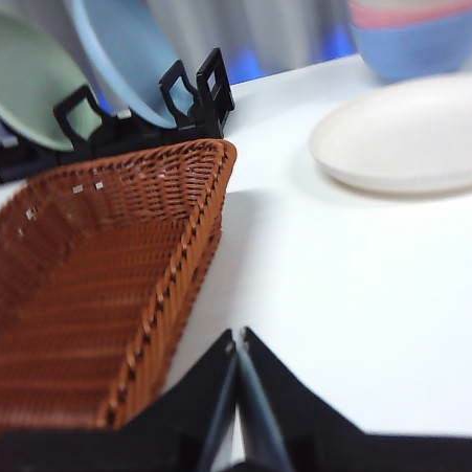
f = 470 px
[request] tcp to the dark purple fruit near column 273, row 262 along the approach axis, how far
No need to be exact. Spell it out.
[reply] Dark purple fruit not found
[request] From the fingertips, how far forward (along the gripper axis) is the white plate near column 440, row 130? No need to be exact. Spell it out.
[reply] Thirteen inches
